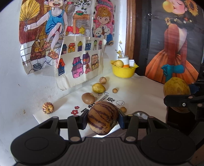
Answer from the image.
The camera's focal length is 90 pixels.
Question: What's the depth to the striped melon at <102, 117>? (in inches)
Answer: 4.5 inches

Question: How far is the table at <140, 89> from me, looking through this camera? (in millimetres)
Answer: 565 millimetres

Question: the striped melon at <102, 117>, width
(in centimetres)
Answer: 4.7 centimetres

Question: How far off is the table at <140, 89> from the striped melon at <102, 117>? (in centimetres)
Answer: 50.9 centimetres

